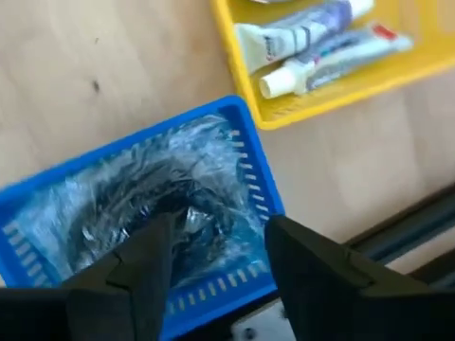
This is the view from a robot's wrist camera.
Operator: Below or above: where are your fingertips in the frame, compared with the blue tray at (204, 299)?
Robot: Above
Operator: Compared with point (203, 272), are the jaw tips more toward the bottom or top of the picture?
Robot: Top
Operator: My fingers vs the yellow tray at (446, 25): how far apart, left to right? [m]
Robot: right: 0.163
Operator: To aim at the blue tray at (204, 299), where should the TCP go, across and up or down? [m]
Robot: left: 0.001, down: 0.078
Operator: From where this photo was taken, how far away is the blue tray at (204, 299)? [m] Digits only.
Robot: 0.184
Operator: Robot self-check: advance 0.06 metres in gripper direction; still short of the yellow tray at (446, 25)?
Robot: Yes
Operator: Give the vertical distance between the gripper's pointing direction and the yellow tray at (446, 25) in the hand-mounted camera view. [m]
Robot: up: 0.076
